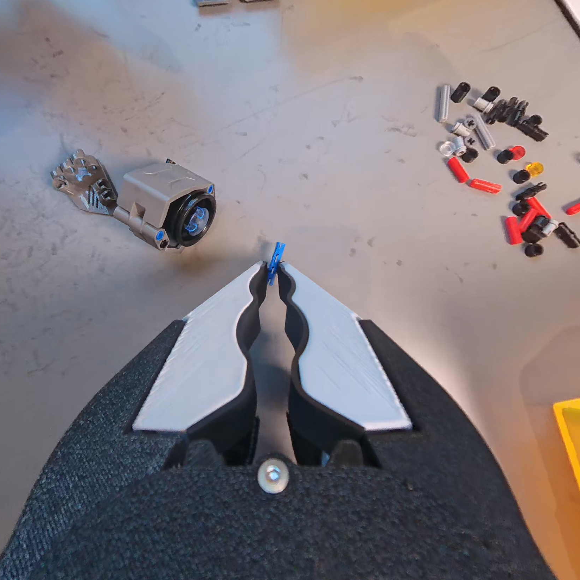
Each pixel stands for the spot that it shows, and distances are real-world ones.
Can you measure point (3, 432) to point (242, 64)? ~255mm
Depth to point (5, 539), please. Depth: 131mm.
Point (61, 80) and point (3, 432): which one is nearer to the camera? point (3, 432)
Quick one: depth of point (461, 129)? Roughly 177mm from the viewpoint.
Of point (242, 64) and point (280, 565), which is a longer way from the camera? Point (242, 64) sits farther back.
